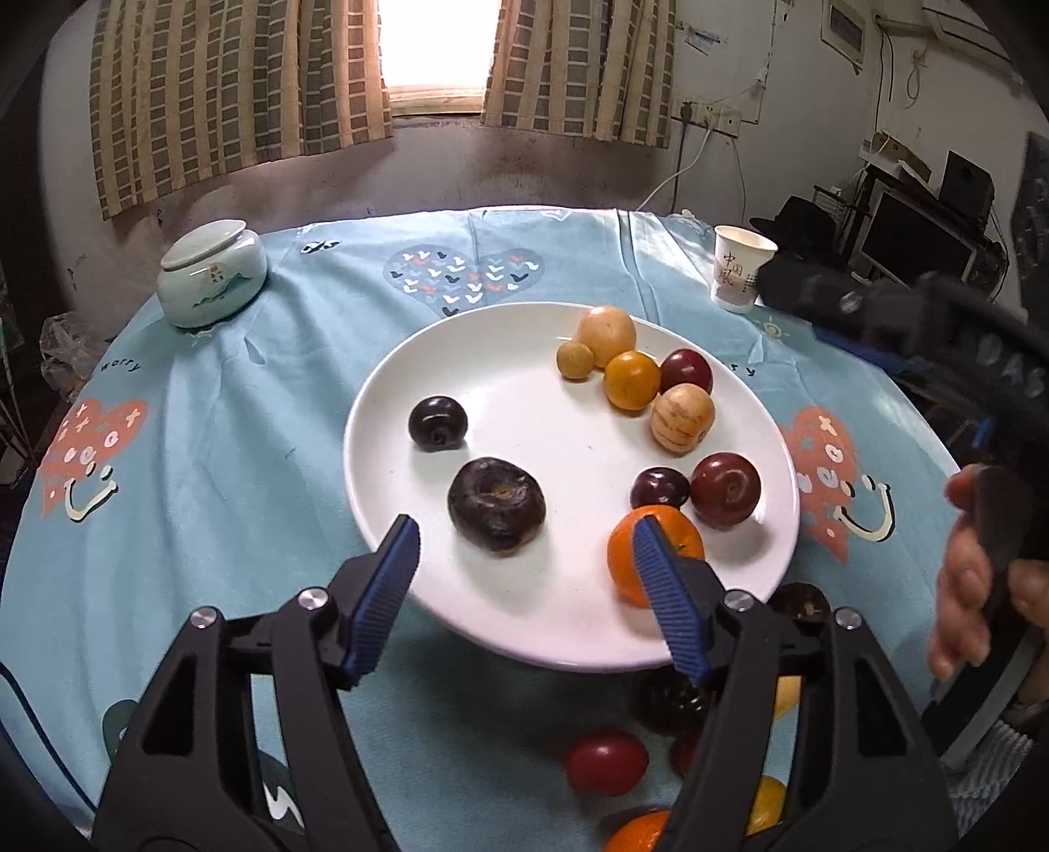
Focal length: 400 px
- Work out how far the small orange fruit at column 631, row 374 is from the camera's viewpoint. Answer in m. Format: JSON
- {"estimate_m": 0.242}
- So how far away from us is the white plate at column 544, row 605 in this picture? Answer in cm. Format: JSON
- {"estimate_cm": 16.4}
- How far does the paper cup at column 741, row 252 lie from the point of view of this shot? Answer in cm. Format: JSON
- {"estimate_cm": 34.3}
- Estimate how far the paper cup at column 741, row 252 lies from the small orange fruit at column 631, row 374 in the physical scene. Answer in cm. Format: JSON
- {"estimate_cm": 23.1}
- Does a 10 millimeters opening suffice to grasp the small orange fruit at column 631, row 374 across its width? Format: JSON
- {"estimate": false}
